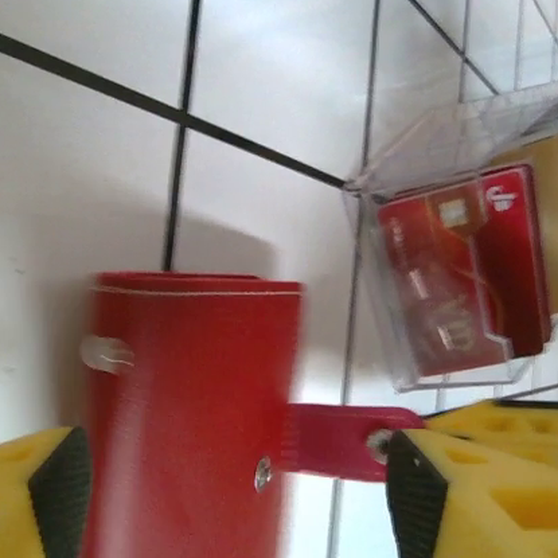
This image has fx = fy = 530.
Measured at the fingertips, my distance to the credit cards located at [475, 258] is 6.1 inches.
